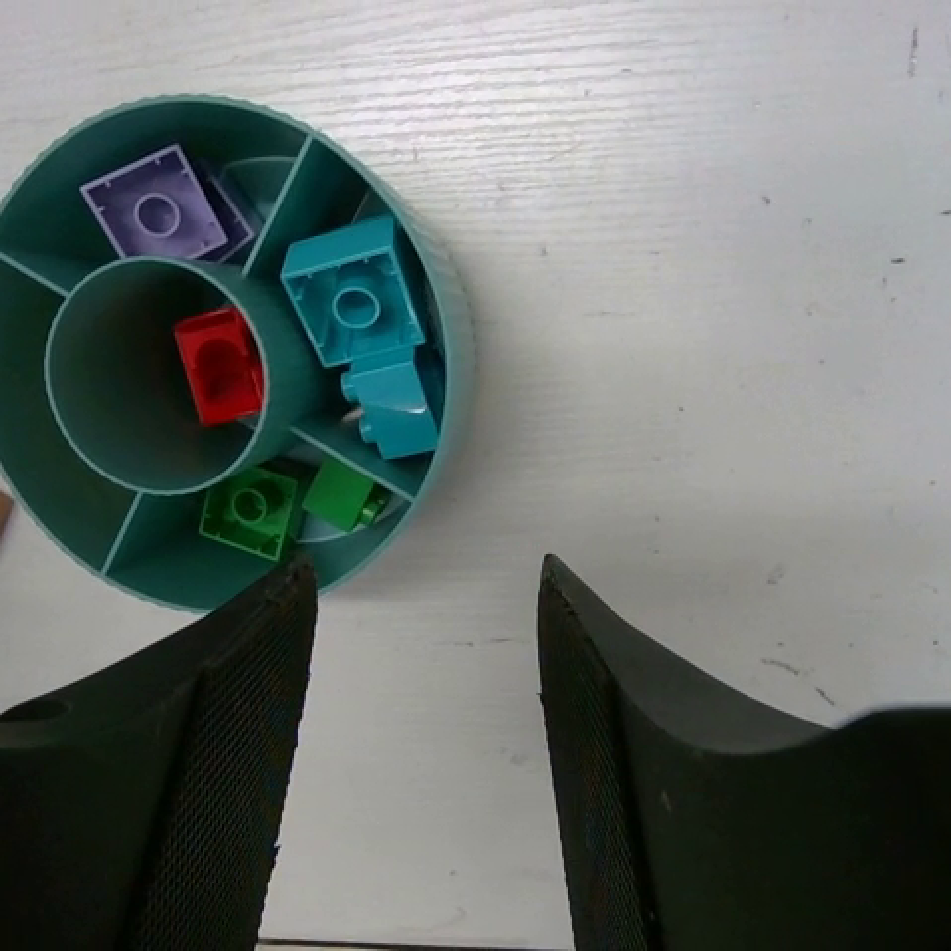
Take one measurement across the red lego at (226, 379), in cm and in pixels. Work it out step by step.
Real size ≈ 3.3 cm
Edges: (206, 311), (238, 420)
Size in the image = √((238 - 206)² + (420 - 311)²) = 114 px
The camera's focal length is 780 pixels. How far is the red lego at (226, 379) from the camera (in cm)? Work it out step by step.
Distance = focal length · real size / size in the image = 780 · 3.3 / 114 = 22.6 cm
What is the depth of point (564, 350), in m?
0.301
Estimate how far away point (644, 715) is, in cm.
7.5
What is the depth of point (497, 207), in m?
0.293
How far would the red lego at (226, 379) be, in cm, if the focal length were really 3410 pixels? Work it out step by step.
Distance = focal length · real size / size in the image = 3410 · 3.3 / 114 = 98.7 cm
